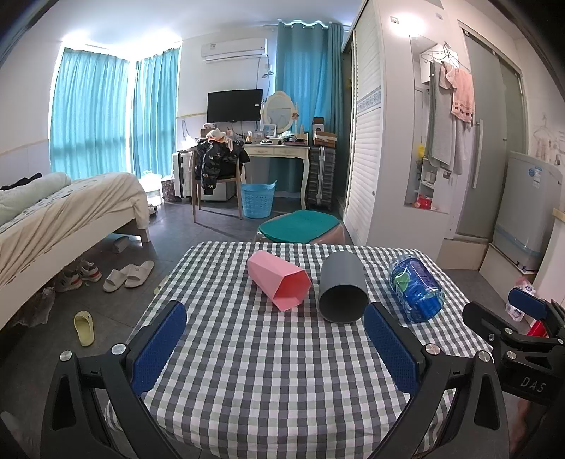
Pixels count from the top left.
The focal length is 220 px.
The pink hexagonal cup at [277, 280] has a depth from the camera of 0.29 m.
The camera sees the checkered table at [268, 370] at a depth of 0.22 m.
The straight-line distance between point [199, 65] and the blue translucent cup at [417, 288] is 3.40 m.
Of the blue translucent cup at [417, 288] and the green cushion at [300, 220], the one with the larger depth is the green cushion.
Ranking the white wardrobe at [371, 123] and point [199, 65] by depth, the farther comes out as point [199, 65].
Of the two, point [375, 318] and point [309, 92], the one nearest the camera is point [375, 318].
